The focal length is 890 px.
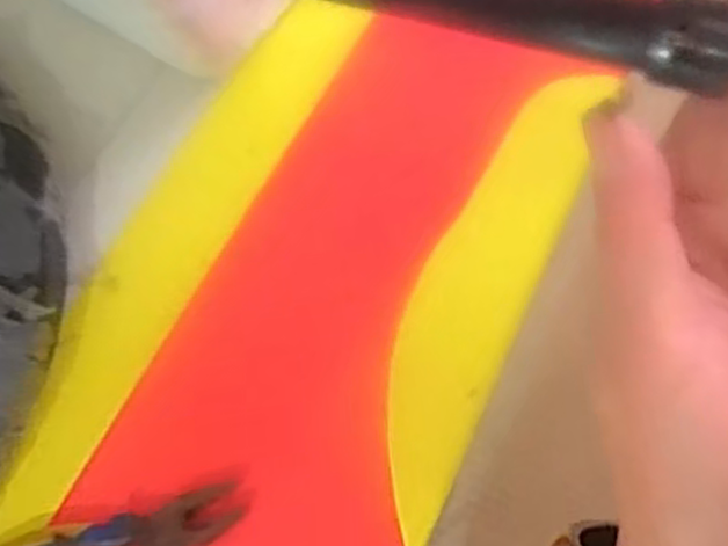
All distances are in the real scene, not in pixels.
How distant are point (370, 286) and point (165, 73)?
0.229 meters

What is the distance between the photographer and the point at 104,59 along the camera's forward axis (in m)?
0.698

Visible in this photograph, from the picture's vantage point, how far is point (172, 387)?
636 millimetres

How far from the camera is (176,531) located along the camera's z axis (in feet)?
1.951

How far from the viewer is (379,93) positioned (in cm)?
64.2

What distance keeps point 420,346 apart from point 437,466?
7.7 cm

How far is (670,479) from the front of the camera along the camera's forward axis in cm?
19.1

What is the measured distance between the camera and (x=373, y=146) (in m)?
0.650

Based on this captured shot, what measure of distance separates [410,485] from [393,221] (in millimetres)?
181

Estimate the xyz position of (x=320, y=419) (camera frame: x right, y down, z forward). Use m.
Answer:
(-0.026, 0.098, 0.658)

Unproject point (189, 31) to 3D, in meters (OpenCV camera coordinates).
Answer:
(-0.109, -0.155, 0.582)

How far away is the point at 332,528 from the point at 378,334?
13.1 cm

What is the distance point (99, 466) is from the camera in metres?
0.628

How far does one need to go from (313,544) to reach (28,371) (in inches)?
8.44

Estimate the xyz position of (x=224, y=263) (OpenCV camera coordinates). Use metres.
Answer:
(-0.091, -0.009, 0.642)

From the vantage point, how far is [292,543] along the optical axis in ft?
2.108

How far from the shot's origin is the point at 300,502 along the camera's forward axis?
0.648 m

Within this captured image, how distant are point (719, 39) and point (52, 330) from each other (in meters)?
0.523
